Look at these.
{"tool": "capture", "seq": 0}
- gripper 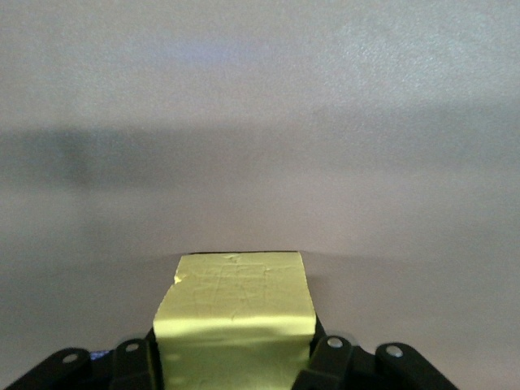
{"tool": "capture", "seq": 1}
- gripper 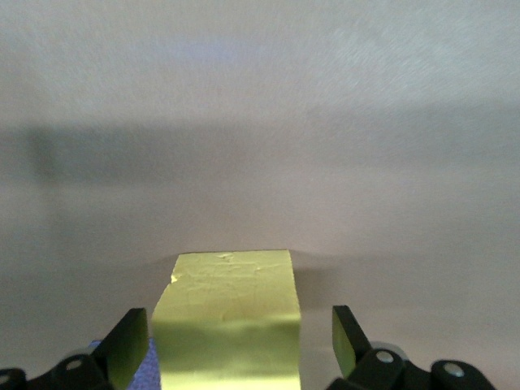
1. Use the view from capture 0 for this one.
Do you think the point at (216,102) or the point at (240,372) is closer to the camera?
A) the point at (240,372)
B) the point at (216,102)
A
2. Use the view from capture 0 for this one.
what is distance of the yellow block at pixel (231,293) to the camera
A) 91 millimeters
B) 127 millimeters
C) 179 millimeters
B
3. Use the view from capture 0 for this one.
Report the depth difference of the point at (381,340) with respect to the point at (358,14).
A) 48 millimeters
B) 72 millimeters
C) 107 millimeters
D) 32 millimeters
A
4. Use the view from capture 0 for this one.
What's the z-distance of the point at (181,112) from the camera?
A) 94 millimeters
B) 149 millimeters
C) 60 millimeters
B
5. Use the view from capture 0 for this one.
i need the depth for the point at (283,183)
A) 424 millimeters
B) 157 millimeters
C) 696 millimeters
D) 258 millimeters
B
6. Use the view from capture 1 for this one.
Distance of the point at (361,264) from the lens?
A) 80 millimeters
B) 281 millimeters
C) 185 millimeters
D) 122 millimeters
C
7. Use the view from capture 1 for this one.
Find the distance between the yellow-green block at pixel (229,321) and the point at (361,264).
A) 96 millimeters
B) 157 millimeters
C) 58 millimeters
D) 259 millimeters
A
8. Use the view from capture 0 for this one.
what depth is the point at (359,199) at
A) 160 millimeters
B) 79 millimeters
A
